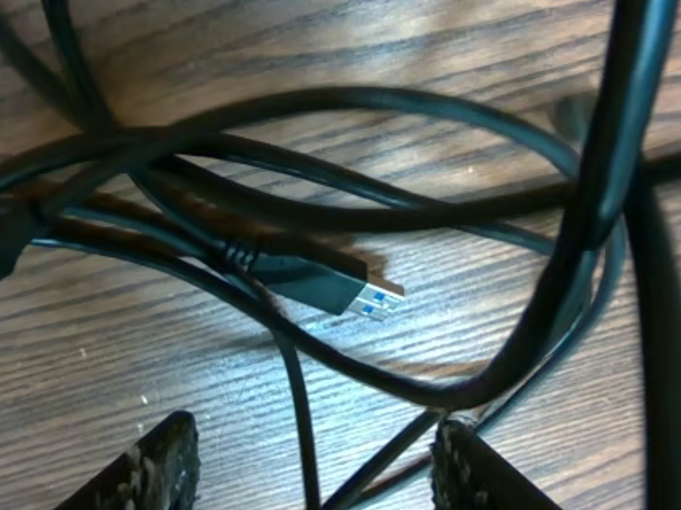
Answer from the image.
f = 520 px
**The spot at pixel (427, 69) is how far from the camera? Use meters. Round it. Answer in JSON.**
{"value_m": 0.13}

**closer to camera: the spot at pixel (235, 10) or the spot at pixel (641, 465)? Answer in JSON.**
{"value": "spot at pixel (235, 10)"}

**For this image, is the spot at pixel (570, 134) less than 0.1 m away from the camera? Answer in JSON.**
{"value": false}

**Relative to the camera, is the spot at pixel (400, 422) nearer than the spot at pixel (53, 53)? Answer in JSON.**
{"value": false}

